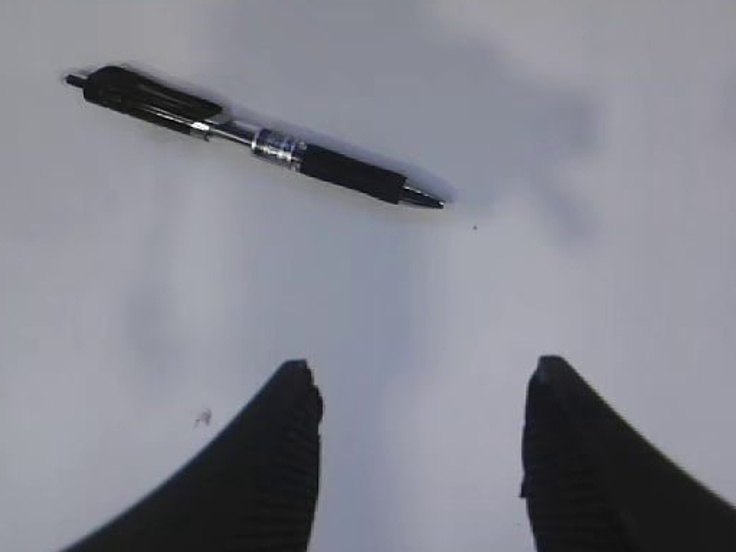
In gripper-forward terms, how far away is the pen at (118, 88) from the tips? In centimetres, please. Digits only.
16.3
Looking through the wrist camera, do I go up or down to face the pen at (118, 88) head-on?
up
Relative to where the hand is now, is the pen at (118, 88) left or right?
left
